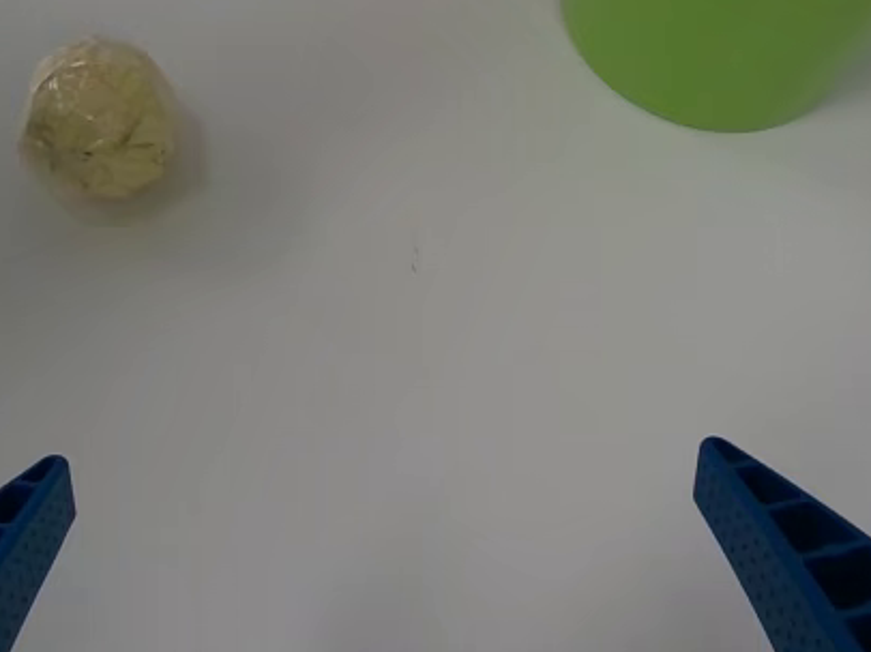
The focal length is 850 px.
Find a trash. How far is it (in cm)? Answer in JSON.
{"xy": [104, 125], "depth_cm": 32.9}
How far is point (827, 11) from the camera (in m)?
0.340
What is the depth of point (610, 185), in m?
0.396
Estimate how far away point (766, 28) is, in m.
0.352
